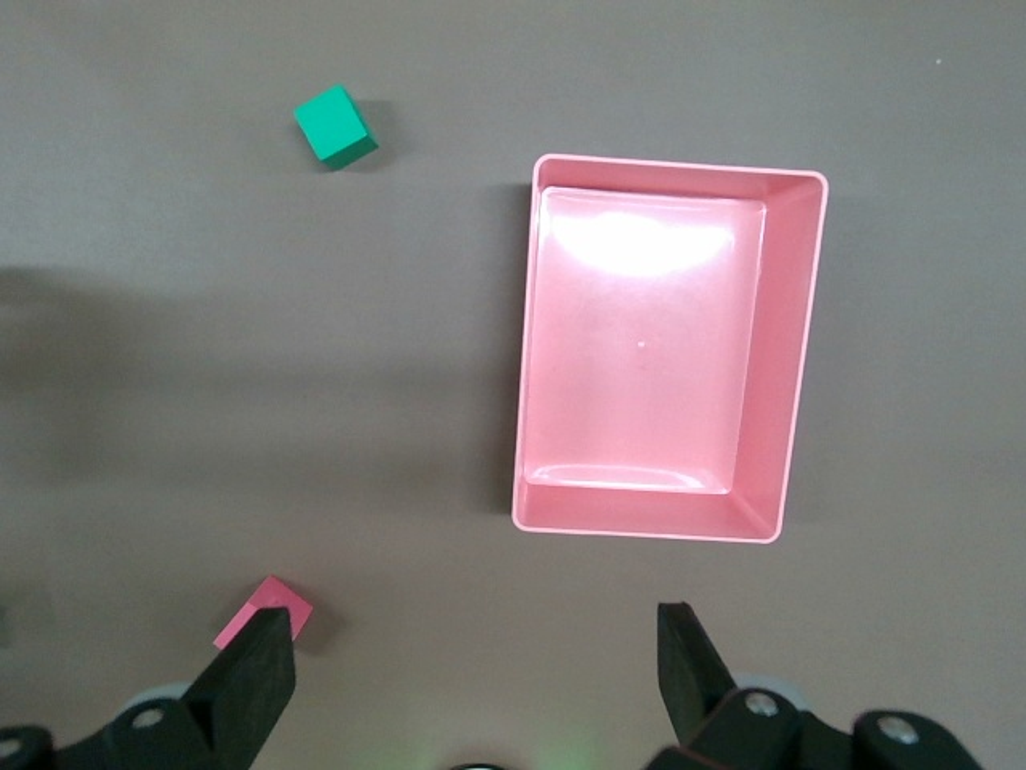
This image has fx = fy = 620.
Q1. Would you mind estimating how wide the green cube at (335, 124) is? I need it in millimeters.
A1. Roughly 52 millimeters.

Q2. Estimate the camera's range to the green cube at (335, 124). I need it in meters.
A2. Looks like 0.541 meters.

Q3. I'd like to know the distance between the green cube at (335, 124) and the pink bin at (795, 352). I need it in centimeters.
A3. 45.0 centimeters or so.

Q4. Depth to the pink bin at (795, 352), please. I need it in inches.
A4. 21.3 inches or so.

